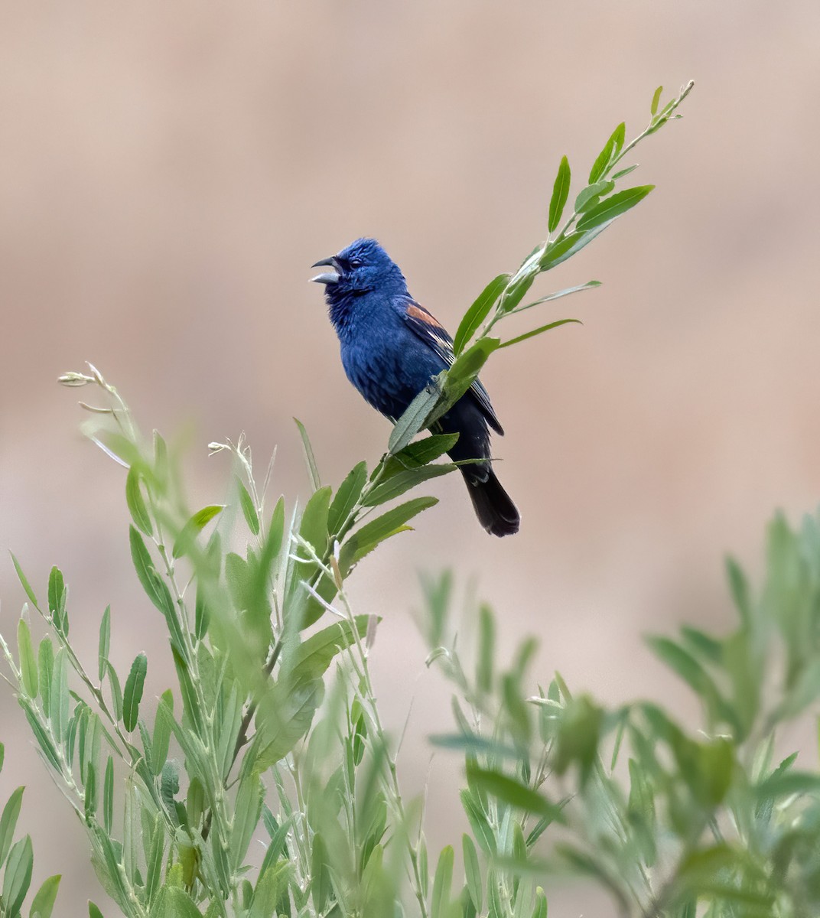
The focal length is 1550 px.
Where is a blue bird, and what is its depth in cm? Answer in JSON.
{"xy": [408, 366], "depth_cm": 67.9}
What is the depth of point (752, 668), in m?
0.297
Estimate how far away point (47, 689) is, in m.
0.392
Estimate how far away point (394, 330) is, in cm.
68.7
